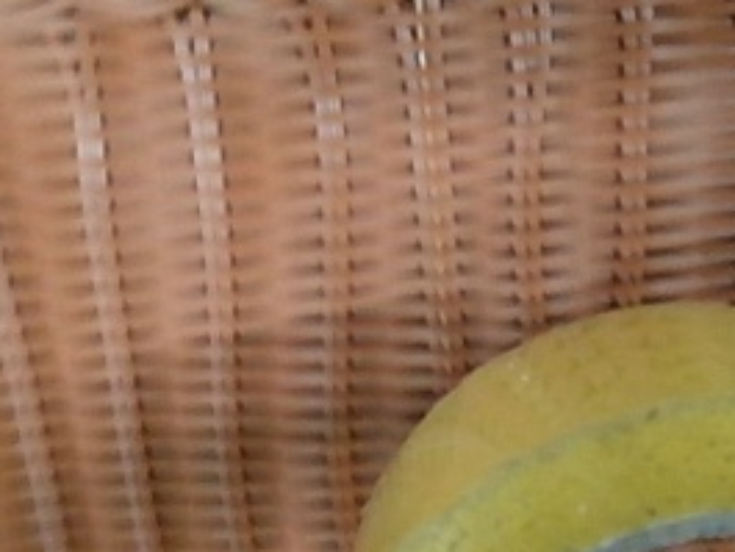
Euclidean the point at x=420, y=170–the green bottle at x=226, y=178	Not found
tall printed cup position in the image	Not in view
distance from camera to the basket at x=112, y=226	22.2 cm
camera-to-tape at x=722, y=420 distance	12.0 cm
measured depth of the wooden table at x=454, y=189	No wooden table in this image
